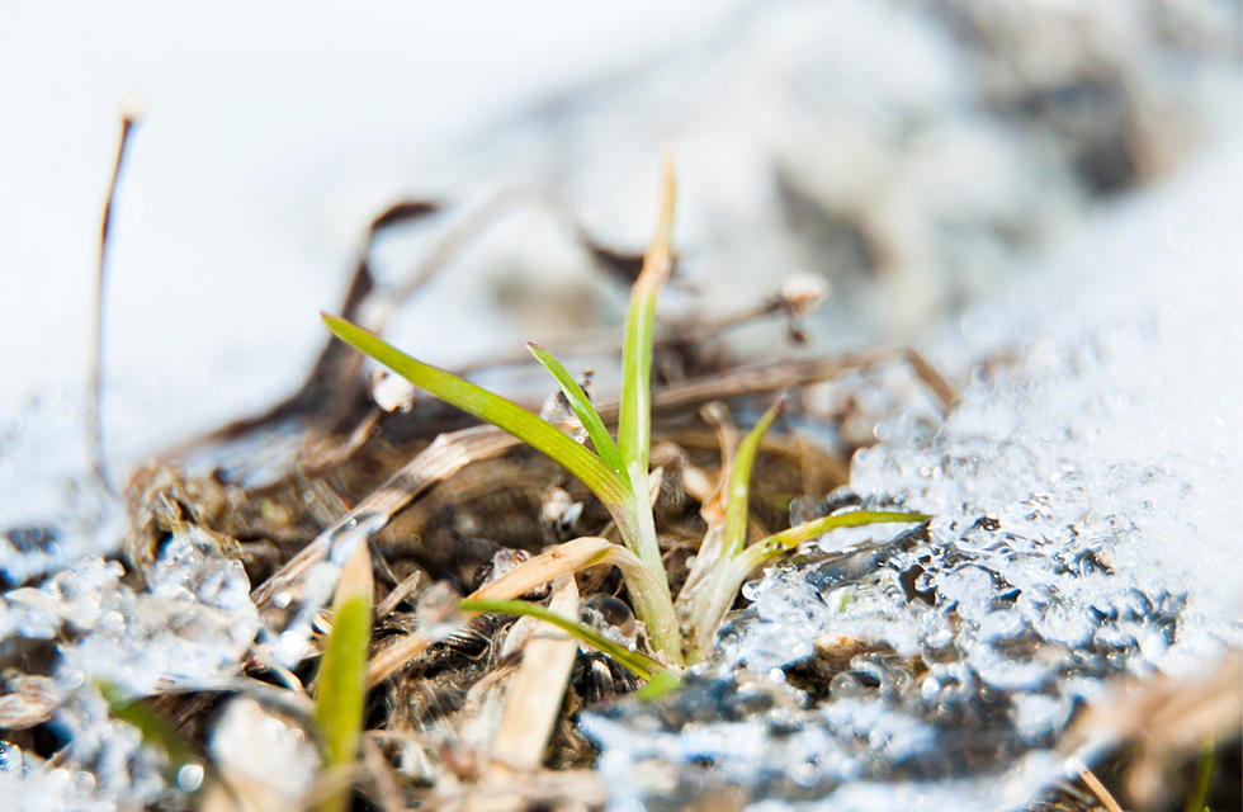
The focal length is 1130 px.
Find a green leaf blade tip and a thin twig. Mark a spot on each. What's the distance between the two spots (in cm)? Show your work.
Green leaf blade tip: at (490, 410), depth ≈ 9.8 cm
Thin twig: at (98, 326), depth ≈ 11.3 cm
Difference in the image plane ≈ 4.2 cm
Depth difference = 11.3 - 9.8 = 1.5 cm
Straight-line distance = sqrt(difference in the image plane^2 + depth difference^2) = sqrt(4.2^2 + 1.5^2) = 4.5 cm
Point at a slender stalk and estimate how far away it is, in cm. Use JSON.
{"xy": [641, 373], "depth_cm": 10.7}
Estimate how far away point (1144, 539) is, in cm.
10.0
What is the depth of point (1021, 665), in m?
0.091
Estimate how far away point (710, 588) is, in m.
0.102
